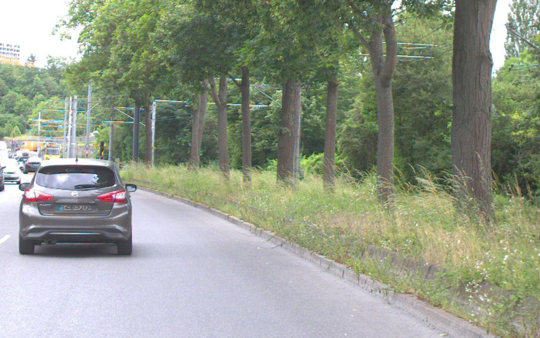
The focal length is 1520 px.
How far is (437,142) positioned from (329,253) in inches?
2162

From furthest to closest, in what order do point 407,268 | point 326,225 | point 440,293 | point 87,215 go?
point 326,225 → point 87,215 → point 407,268 → point 440,293

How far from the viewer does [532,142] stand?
240 feet

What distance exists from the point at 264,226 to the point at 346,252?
11138 mm

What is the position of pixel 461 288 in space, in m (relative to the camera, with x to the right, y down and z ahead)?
(1.88, 1.17, 14.97)

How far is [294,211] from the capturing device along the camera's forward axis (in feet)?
104

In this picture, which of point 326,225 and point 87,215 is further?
point 326,225

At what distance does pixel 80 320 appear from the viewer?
1419 centimetres

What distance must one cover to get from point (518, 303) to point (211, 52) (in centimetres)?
3402

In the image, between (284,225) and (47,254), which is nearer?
(47,254)

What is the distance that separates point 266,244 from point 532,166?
43743mm

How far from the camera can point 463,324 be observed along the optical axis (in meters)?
13.4

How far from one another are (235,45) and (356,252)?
24023 mm

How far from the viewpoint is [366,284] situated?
1903cm

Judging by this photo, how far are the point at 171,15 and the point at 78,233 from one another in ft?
107

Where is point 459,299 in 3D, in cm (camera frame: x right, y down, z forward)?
(181, 124, 1464)

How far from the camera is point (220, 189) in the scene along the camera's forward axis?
1949 inches

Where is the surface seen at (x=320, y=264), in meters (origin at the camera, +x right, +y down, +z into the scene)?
(0.75, 1.39, 22.44)

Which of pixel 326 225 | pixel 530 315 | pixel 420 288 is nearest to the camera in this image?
pixel 530 315

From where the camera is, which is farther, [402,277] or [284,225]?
[284,225]

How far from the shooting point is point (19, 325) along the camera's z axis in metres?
13.7

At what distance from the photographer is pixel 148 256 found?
77.5ft

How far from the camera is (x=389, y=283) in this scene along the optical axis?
694 inches
